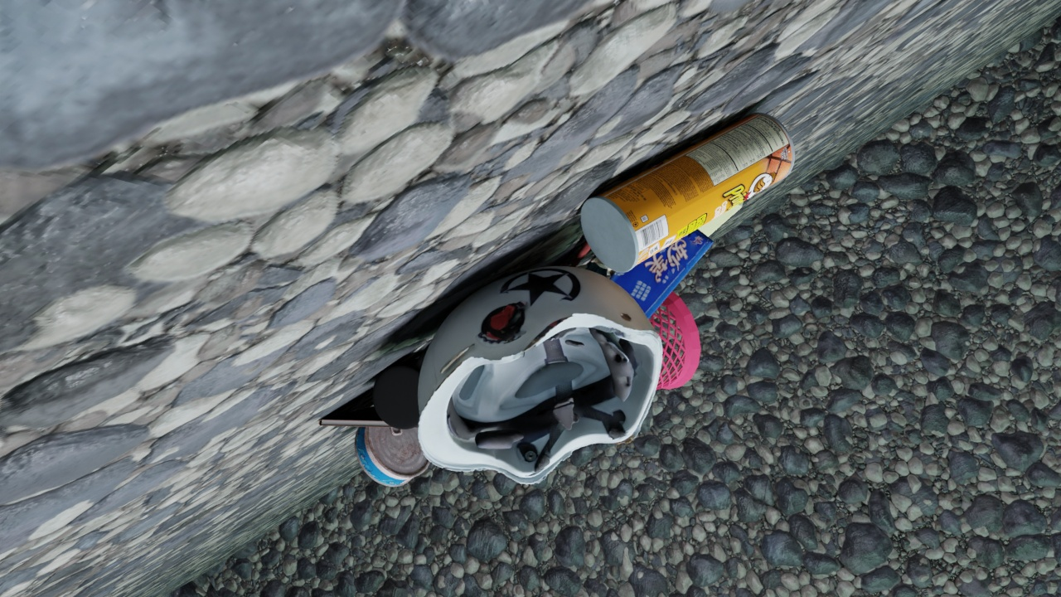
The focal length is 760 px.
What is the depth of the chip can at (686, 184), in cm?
73.1
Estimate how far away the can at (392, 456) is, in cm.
130.5
